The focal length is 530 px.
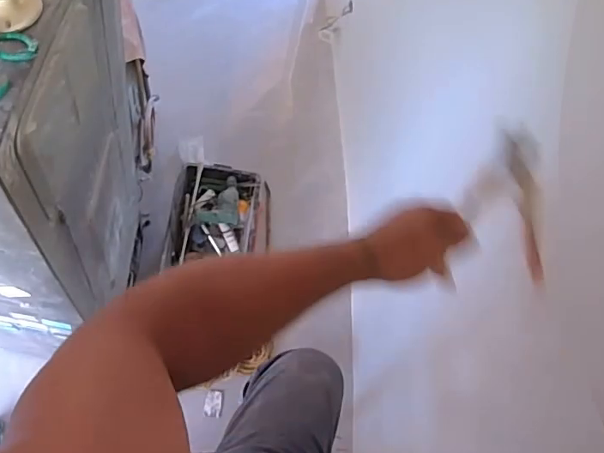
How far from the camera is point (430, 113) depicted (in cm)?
195.5

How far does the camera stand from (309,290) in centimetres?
39.0

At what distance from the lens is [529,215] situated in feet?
1.492

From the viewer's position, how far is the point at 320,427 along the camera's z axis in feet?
2.076

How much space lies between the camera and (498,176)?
452 mm

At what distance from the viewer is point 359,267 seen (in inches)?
16.34

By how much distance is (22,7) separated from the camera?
70.3 centimetres

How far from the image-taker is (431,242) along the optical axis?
45.8 cm
